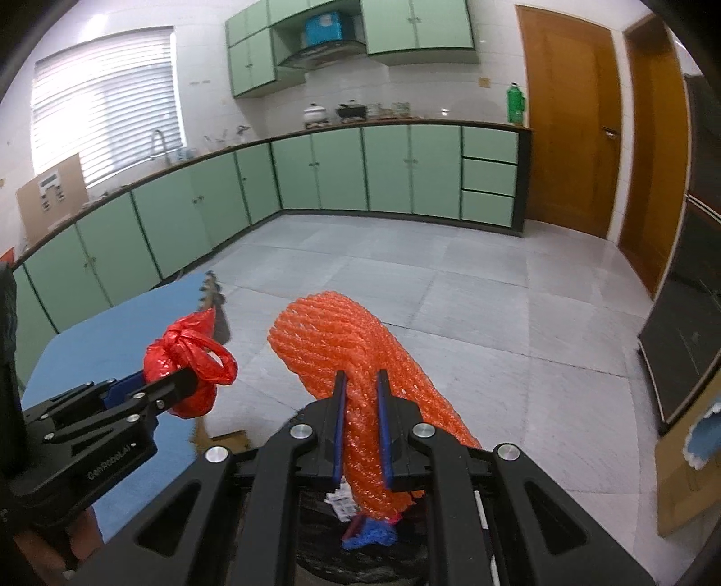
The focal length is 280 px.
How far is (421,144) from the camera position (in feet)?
5.44

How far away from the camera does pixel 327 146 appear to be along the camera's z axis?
1961mm

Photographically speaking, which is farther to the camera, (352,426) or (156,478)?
(156,478)

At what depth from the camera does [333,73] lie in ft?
6.47

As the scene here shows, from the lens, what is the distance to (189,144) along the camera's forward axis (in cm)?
186.1

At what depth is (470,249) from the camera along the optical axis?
5.213 ft

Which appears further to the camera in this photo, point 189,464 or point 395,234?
point 395,234

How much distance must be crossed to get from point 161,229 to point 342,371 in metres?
2.00

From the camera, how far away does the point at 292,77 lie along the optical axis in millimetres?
1957

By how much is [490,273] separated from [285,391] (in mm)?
1154

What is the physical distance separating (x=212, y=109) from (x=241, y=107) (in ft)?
1.27

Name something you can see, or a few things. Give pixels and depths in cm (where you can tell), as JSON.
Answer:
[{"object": "bin", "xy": [360, 559]}, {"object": "red bag", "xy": [199, 396], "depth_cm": 14.9}, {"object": "orange foam fruit net", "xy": [347, 356]}]

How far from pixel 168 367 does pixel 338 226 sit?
2045 millimetres

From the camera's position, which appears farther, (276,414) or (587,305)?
(587,305)

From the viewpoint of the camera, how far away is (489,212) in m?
1.73

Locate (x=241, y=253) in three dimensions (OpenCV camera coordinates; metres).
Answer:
(-0.896, -0.399, 1.906)

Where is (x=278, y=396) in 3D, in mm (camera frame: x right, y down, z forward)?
(-279, 301, 868)

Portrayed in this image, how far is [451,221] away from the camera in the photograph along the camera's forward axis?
6.270ft
